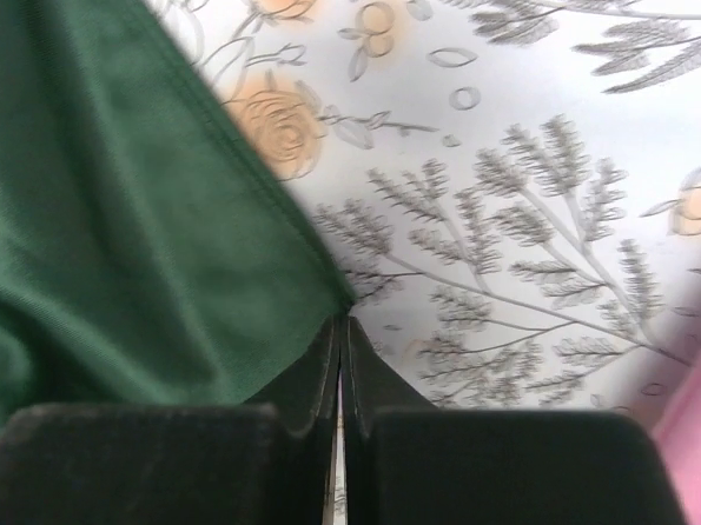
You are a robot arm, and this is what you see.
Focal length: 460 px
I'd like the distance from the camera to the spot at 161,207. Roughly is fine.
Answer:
~14 centimetres
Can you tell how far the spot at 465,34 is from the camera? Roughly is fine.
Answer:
~12 centimetres
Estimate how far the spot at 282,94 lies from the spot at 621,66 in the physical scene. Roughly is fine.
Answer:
~9 centimetres
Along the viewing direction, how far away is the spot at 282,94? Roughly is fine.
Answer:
~14 centimetres
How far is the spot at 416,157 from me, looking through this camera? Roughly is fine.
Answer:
~13 centimetres
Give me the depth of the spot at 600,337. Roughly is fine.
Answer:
~14 centimetres
